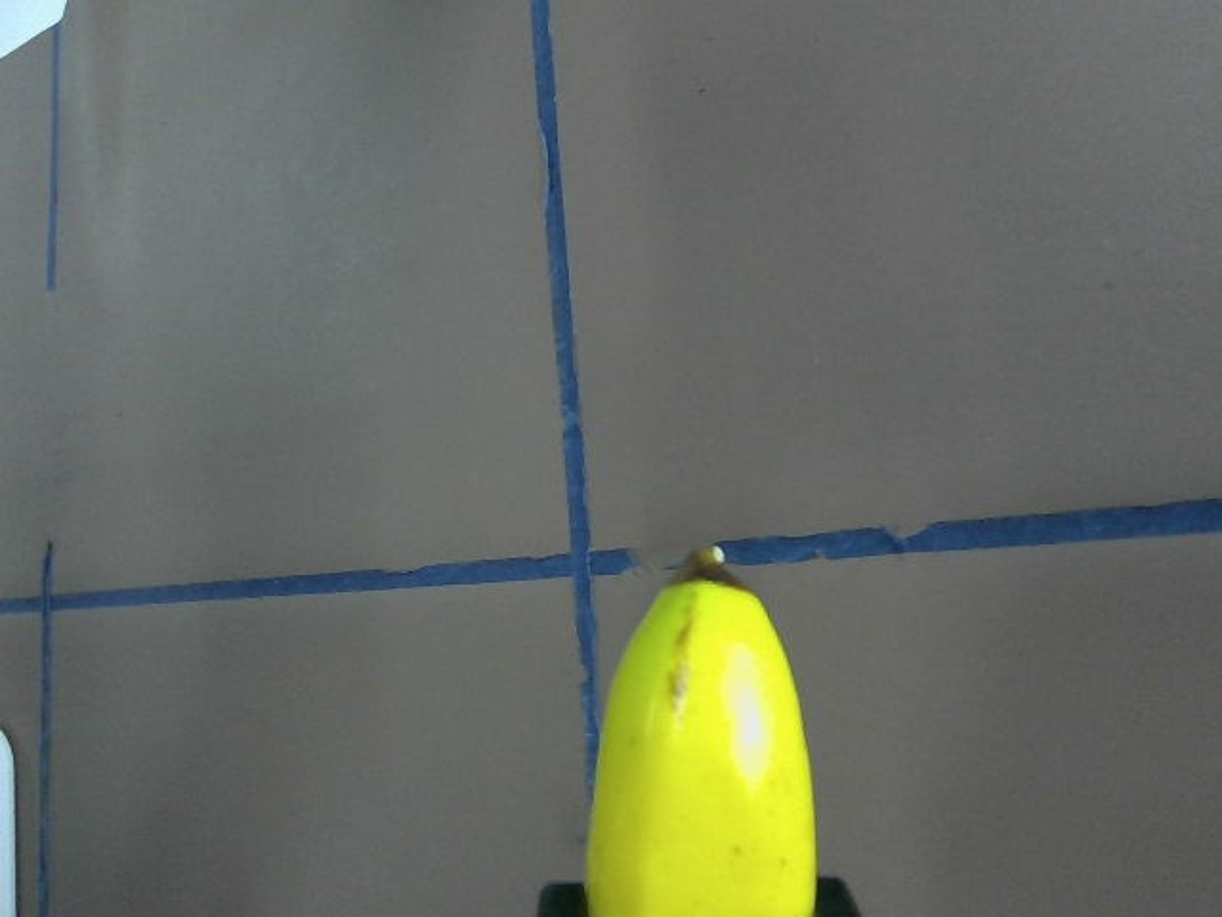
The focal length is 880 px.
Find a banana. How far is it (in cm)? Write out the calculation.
Pixel: (701, 816)
Endpoints: (604, 731), (802, 731)
Size in pixels = 802 - 604 = 198 px
True size ≈ 3.2 cm
Depth = focal length × true size / size in pixels = 880 × 3.2 / 198 = 14.2 cm
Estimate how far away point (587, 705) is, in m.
0.36
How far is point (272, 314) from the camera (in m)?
0.47
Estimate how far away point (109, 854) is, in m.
0.51
